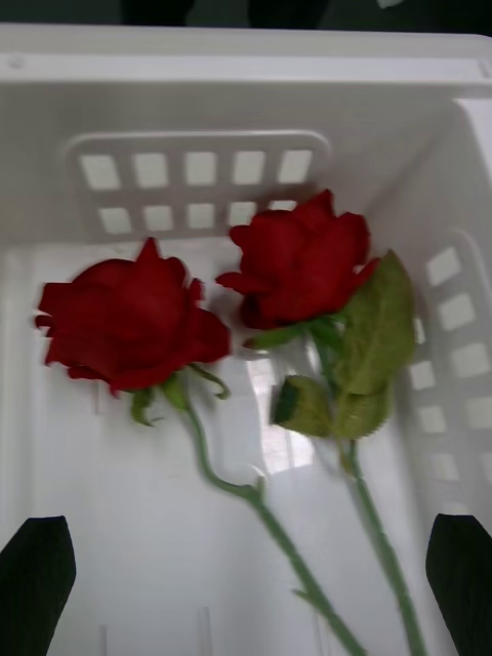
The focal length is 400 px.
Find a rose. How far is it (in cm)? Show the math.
Location: (148, 320)
Endpoints: (45, 359), (200, 291)
Size in the image = √((200 − 45)² + (359 − 291)²) = 169 px
True size ≈ 8.3 cm
Depth = focal length × true size / size in the image = 400 × 8.3 / 169 = 19.6 cm
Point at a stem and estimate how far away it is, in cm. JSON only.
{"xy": [312, 590], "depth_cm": 21.1}
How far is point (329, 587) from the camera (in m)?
0.213
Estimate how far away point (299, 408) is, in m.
0.221
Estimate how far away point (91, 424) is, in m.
0.224
